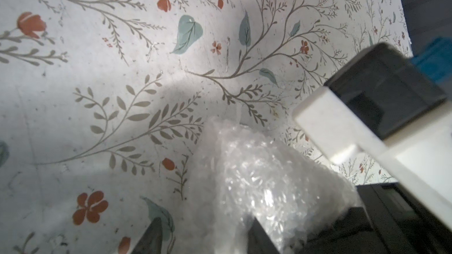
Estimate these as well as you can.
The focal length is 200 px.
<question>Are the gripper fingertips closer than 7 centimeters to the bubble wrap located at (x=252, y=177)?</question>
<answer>Yes</answer>
